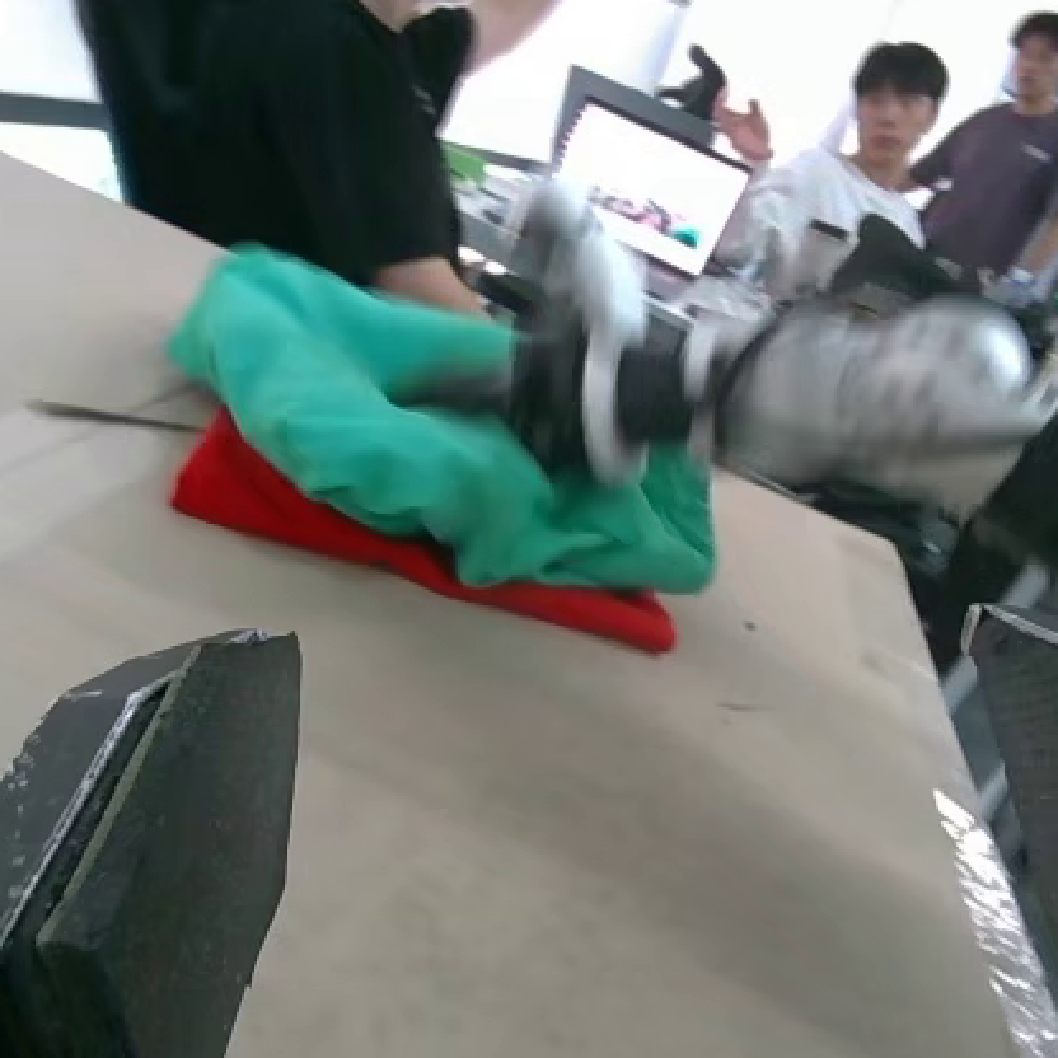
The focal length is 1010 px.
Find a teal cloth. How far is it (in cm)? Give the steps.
Position in the image: (303, 352)
Opposite edges: (200, 299), (708, 578)
Apparent size = √((708 - 200)² + (578 - 299)²) = 580 px
Physical size ≈ 24.1 cm
Depth = focal length · physical size / apparent size = 1010 · 24.1 / 580 = 42.0 cm
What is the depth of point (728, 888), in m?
0.290
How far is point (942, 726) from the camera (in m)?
0.442
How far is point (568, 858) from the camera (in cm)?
27.7
